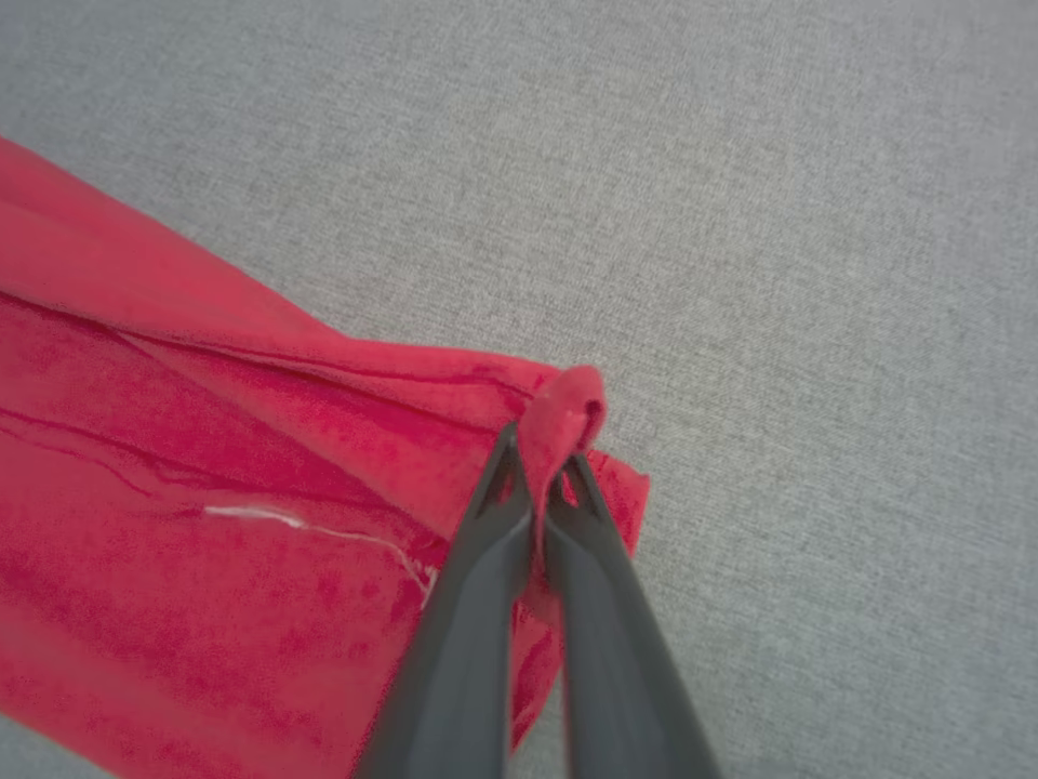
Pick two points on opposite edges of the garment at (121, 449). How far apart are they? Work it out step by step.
Actual span ≈ 13.9 cm
Edge pixels: (8, 713), (206, 252)
Span in the image = √((206 - 8)² + (713 - 252)²) = 502 px
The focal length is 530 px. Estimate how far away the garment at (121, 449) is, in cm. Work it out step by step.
Depth = focal length × actual span / span in the image = 530 × 13.9 / 502 = 14.7 cm
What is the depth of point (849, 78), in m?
0.197
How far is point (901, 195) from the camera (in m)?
0.181
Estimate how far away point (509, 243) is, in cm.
17.1
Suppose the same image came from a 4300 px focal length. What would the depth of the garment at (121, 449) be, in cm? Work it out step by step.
Depth = focal length × actual span / span in the image = 4300 × 13.9 / 502 = 119.1 cm
